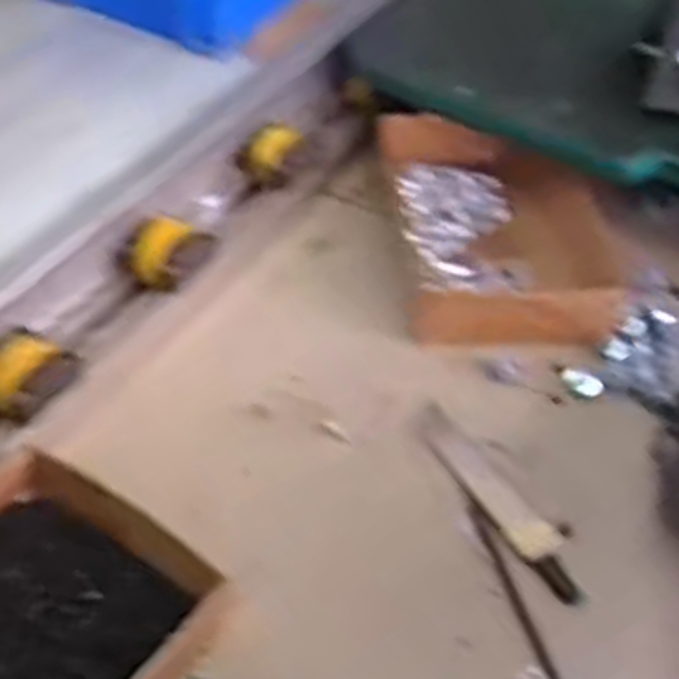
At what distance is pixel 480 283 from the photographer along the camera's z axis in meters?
0.84

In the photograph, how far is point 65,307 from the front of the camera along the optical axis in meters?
0.72

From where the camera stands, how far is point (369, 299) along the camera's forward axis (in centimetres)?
82.2

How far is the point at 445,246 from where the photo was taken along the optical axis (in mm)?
871

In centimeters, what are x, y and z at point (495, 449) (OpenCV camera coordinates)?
(9.8, 7.0, 73.4)

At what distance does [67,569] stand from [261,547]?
0.11 m

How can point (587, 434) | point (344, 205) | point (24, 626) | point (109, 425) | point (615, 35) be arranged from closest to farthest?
point (24, 626) → point (109, 425) → point (587, 434) → point (344, 205) → point (615, 35)

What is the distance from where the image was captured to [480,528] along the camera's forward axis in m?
0.68

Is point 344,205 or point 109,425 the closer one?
point 109,425

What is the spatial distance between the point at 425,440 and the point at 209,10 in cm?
38.3

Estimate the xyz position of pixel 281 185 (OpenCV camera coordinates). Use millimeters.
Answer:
(-45, -116, 856)

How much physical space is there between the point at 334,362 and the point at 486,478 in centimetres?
13.4

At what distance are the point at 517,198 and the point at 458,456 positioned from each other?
27.9 cm

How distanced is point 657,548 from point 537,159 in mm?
349

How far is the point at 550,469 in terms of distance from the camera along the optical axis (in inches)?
28.59

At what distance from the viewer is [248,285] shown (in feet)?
2.63

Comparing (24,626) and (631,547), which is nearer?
(24,626)

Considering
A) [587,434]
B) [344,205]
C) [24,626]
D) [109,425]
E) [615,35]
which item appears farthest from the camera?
[615,35]

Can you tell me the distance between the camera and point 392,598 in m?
0.64

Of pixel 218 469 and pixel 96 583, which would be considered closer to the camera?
pixel 96 583

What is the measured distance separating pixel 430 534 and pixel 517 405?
13.2cm

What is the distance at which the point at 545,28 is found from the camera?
1.11 meters

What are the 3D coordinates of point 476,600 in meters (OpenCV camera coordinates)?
(0.076, 0.147, 0.644)
